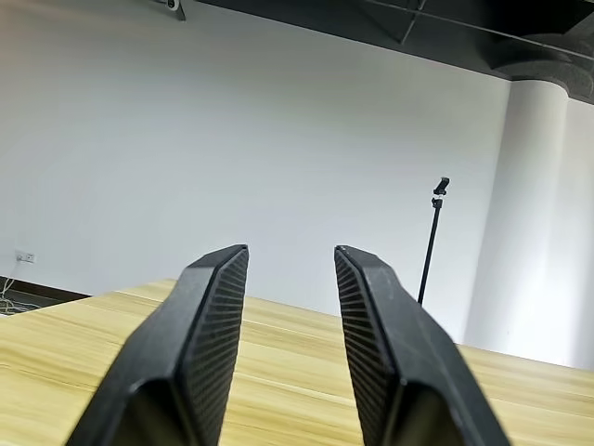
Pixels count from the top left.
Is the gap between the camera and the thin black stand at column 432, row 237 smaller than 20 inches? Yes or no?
no
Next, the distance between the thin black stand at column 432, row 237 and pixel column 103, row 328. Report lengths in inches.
roughly 41.9 inches
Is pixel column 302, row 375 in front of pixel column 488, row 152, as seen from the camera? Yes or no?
yes
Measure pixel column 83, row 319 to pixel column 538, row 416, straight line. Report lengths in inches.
roughly 31.6 inches
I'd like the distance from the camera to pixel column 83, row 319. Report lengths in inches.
roughly 19.5 inches
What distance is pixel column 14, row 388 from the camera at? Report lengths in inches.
roughly 11.1 inches
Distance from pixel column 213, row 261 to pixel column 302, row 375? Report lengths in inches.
roughly 17.1 inches
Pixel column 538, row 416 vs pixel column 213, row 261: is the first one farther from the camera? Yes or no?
yes
